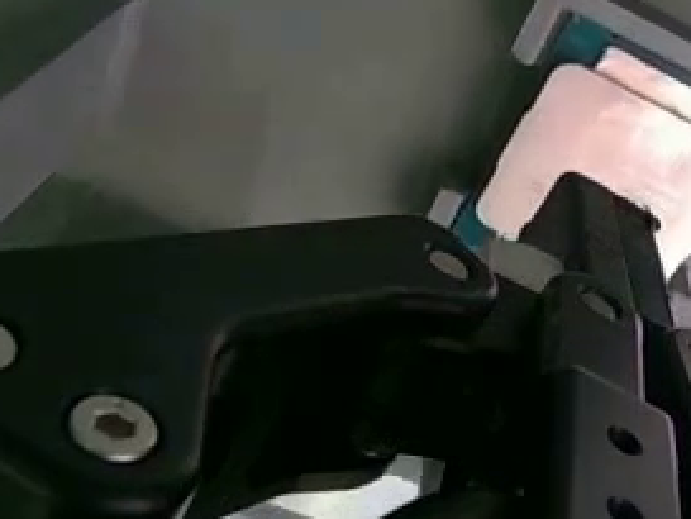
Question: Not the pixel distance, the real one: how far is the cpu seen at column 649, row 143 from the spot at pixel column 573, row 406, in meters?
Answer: approx. 0.107 m

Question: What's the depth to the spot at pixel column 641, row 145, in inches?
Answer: approx. 7.3 in

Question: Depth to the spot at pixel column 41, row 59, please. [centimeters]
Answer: approx. 17.7 cm

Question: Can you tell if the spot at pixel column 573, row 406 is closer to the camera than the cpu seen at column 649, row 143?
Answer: yes

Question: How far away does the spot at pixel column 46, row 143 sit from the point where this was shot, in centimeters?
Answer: approx. 19.2 cm

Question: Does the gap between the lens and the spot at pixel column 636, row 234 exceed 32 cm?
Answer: no

